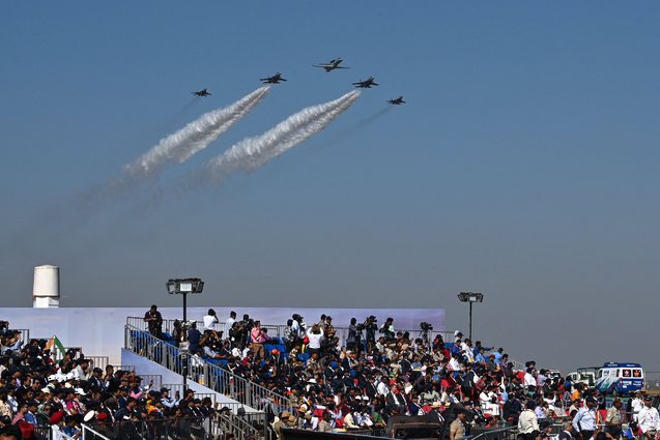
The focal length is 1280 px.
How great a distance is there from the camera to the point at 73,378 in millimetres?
30720

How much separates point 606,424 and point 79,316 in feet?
62.3

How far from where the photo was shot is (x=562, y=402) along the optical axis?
139 feet

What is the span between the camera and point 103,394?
95.5 feet

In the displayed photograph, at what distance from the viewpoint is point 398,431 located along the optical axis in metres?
25.2

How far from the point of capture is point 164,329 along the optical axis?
44.8 m

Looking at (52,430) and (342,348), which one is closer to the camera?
(52,430)

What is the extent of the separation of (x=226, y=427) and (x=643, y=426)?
12.0 m

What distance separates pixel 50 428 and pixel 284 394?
13451 mm

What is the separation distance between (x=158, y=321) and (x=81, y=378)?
28.5ft

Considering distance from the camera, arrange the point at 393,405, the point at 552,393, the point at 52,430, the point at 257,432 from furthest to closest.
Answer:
the point at 552,393 → the point at 393,405 → the point at 257,432 → the point at 52,430

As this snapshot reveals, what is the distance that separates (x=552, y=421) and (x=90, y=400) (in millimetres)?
12420

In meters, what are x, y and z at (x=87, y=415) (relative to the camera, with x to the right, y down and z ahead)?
(-4.90, 3.96, 25.83)

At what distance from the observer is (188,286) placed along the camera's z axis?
116 ft

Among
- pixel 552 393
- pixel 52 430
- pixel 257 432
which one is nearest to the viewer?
pixel 52 430

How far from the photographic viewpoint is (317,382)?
37502 mm

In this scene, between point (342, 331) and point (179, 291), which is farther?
point (342, 331)

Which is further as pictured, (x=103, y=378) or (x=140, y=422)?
(x=103, y=378)

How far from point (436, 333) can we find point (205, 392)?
51.6 ft

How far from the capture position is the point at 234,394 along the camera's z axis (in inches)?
1441

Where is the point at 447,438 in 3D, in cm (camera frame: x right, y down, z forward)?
(234, 438, 2560)

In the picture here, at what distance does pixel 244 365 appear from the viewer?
37908mm

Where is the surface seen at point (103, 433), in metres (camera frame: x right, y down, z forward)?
(-4.38, 4.12, 24.67)
